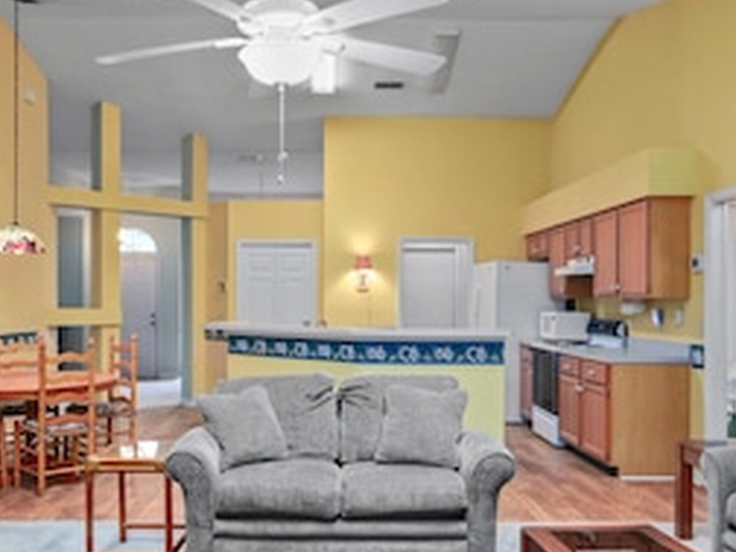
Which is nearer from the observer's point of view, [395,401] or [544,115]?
[395,401]

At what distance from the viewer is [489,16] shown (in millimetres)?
6388

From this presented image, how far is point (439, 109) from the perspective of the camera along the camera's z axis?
9243mm

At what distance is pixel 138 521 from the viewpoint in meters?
4.81

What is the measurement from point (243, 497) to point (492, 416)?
7.24ft

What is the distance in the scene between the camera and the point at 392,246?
943 cm

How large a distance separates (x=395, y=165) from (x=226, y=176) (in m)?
3.46

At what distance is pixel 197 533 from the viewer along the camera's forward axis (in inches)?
149

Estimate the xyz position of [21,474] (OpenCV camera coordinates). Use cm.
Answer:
(-251, 145, 605)

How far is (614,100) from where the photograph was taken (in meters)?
7.48

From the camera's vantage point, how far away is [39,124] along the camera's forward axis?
25.7ft

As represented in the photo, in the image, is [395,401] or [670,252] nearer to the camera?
[395,401]

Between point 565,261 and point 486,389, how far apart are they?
3013 mm

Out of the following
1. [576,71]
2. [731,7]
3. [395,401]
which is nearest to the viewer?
[395,401]

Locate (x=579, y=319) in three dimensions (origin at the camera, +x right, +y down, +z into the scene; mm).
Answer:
(1982, 430, 8127)

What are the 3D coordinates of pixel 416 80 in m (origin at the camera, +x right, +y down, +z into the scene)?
(0.46, -1.90, 8.56)

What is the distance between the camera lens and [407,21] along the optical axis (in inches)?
279

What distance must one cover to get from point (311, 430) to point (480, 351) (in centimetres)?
154

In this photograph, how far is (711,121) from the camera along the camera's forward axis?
591 cm

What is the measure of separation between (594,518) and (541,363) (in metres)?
3.09

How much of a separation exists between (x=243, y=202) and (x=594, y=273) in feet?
16.1

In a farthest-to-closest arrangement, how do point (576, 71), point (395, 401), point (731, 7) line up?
point (576, 71), point (731, 7), point (395, 401)
